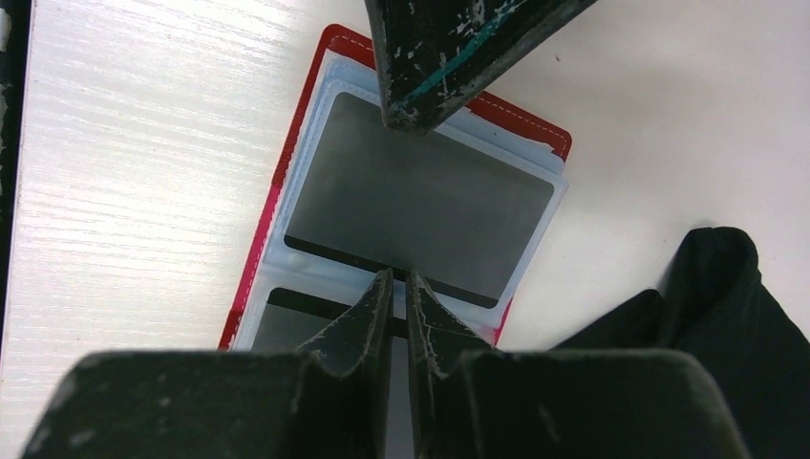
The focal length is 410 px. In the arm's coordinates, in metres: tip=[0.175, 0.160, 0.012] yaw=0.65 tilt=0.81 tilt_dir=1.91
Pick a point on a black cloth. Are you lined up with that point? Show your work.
Black cloth: at (718, 319)
Spot straight below the gripper: (392, 272)
Error right in the picture ≈ 0.140 m
Error up in the picture ≈ -0.026 m
Picture right, in the arm's axes = (cos(yaw), sin(yaw)) = (cos(0.65), sin(0.65)) = (0.796, 0.605)
Picture up, in the arm's axes = (-sin(yaw), cos(yaw)) = (-0.605, 0.796)
Move = error right · picture right + error up · picture up = 0.140 · (0.796, 0.605) + (-0.026) · (-0.605, 0.796) = (0.127, 0.064) m
Goal = tip + move = (0.175, 0.160) + (0.127, 0.064) = (0.302, 0.224) m
Distance to move = √(0.127² + 0.064²) = 0.142 m
Lined up (within 0.02 m)? 0.142 ≥ 0.02, so no
